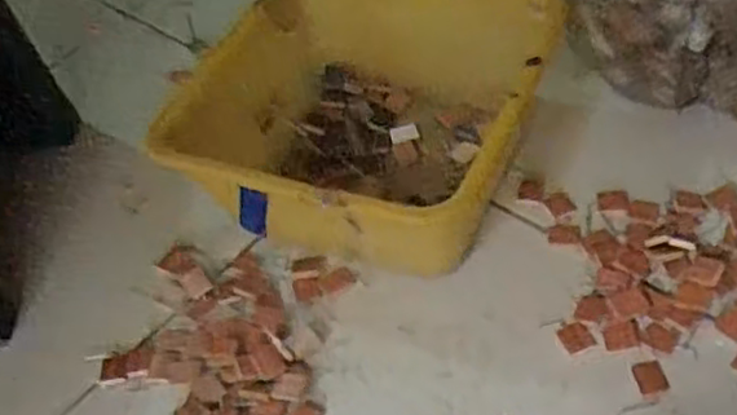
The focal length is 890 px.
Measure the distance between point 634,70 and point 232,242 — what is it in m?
0.38

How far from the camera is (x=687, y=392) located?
1.941 ft

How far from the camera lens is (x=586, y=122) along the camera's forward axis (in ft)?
2.45

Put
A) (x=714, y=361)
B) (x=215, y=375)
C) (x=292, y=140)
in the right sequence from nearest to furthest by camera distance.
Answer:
(x=714, y=361) < (x=215, y=375) < (x=292, y=140)

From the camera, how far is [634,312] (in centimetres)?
63.5

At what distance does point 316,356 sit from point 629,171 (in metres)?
0.29

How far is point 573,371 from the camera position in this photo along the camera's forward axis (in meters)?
0.61

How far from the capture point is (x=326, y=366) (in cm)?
65.2

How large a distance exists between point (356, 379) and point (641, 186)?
28.0cm

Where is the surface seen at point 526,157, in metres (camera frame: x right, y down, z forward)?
(0.133, -0.042, 0.743)

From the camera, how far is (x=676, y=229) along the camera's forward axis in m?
0.68

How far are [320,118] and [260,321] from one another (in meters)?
0.21

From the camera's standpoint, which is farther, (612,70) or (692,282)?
(612,70)

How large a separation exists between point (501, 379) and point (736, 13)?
0.32m

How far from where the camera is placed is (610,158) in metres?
0.73

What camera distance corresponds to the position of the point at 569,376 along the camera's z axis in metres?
0.61

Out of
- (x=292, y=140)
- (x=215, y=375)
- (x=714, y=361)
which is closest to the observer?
(x=714, y=361)

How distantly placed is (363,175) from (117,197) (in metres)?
0.23

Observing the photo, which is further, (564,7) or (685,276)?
(564,7)

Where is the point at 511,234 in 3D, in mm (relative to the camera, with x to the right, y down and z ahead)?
(113, 21, 698)

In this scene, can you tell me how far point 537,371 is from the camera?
0.62 m

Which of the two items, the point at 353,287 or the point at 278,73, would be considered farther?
the point at 278,73

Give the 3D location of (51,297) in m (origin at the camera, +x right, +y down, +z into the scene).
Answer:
(-0.271, 0.077, 0.768)
